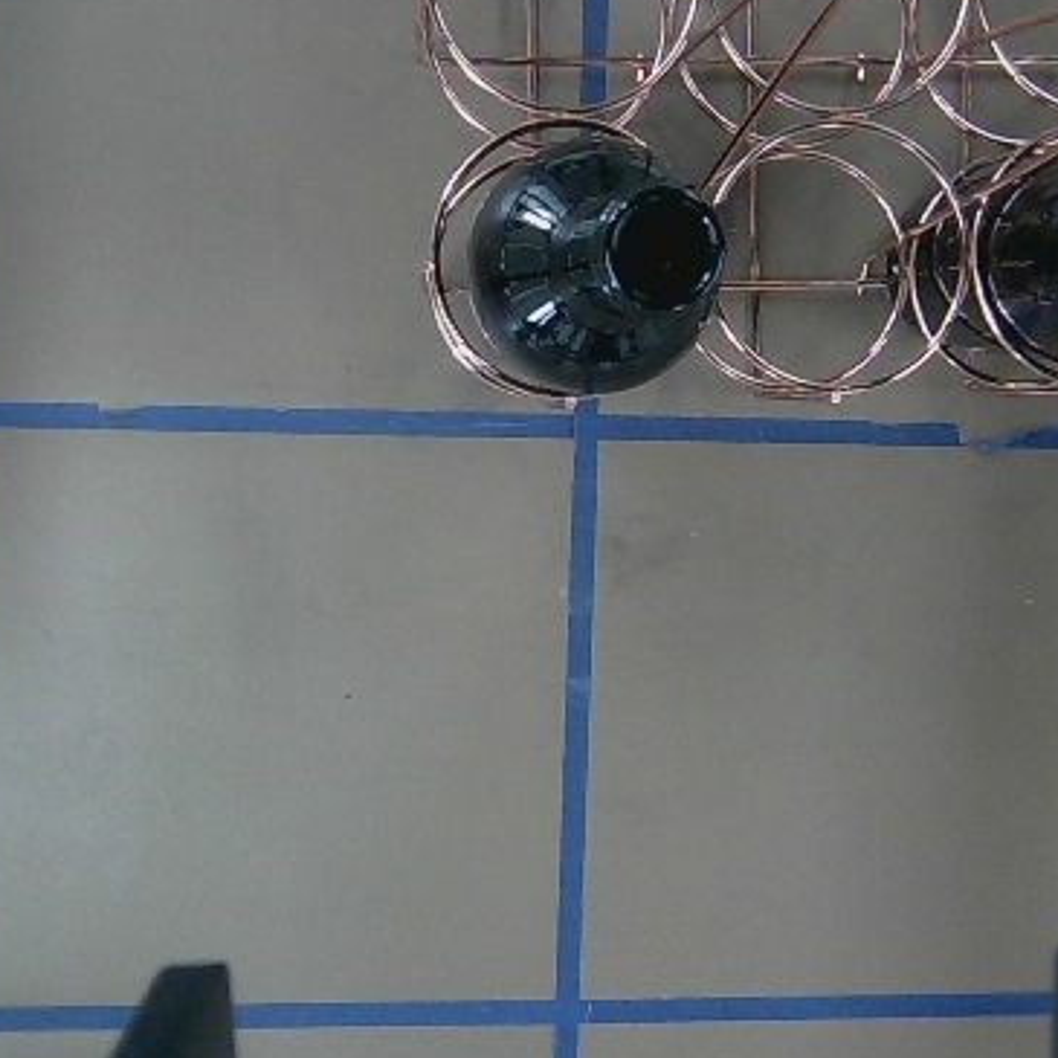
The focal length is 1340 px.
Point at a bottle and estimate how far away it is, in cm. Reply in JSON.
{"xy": [595, 256], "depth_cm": 28.6}
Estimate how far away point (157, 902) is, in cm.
53.0
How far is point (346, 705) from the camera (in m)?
0.531
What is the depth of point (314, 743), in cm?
53.1
